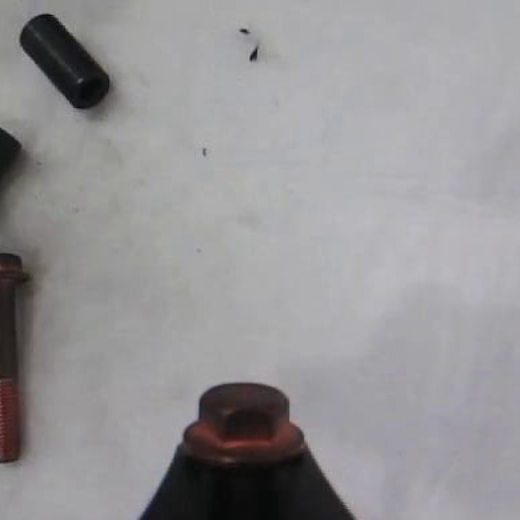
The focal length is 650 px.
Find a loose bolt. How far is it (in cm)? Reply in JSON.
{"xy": [4, 354], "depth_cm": 22.8}
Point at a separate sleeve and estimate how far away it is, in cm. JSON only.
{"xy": [64, 60], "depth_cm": 23.9}
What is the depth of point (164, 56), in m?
0.244
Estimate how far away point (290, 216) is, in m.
0.233
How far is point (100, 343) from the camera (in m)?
0.232
